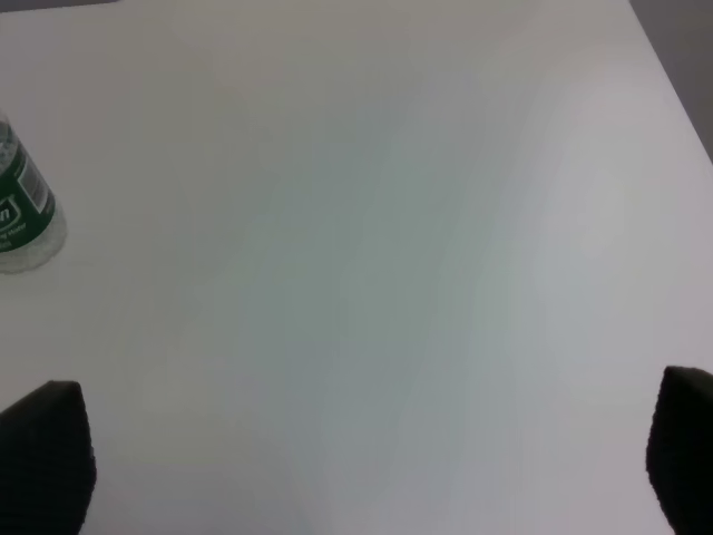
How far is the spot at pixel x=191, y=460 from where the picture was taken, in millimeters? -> about 355mm
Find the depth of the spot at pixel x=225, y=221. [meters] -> about 0.454m
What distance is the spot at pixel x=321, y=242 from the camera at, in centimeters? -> about 44.3cm
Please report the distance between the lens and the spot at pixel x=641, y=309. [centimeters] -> about 41.1cm
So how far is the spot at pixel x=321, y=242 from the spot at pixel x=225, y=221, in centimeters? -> about 6.8cm
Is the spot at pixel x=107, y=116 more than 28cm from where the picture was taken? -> yes
